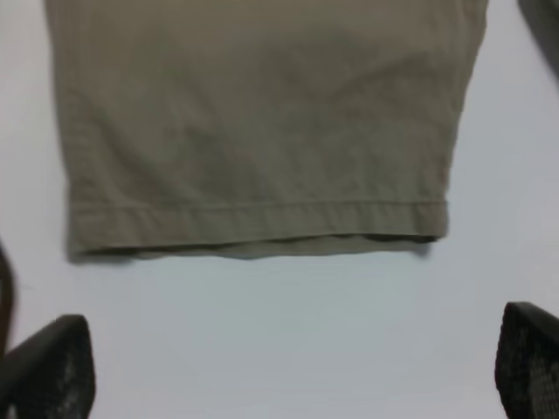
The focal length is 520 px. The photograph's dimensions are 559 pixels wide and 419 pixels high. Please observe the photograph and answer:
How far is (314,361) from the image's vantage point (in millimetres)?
323

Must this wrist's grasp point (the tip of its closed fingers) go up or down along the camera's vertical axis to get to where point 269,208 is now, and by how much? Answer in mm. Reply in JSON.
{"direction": "up", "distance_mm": 34}

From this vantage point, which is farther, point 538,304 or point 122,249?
point 538,304

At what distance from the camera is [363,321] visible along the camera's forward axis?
0.331 metres

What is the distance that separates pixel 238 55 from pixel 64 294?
0.160 meters

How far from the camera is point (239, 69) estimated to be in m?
0.293

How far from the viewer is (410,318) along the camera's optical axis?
340 mm

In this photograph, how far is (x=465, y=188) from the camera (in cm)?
34.7

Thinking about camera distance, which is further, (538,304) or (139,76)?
(538,304)

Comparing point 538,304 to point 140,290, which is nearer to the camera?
point 140,290

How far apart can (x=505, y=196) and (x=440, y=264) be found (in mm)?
65

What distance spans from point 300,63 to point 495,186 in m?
0.157

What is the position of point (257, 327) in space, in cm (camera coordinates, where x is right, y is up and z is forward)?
(-1.2, -6.8, 31.1)

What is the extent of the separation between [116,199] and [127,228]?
1.6 centimetres

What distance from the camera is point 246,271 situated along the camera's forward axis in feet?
1.008

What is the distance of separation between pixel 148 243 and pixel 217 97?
0.089 meters

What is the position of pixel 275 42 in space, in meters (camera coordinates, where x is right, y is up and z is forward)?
(-0.001, 0.095, 0.295)

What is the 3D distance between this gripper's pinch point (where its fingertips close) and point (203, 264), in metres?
0.187

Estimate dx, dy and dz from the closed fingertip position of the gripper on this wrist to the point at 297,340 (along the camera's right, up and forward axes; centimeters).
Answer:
(0.7, -4.7, 19.9)

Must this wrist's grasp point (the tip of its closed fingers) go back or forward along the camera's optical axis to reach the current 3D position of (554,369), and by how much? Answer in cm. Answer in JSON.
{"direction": "back", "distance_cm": 2.0}

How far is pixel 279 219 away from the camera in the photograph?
1.013 ft

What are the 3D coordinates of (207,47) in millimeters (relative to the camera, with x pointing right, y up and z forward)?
(-38, 90, 288)

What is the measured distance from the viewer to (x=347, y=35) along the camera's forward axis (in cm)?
30.1

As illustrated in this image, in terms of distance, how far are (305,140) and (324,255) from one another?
0.071m

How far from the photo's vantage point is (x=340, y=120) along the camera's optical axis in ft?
1.028
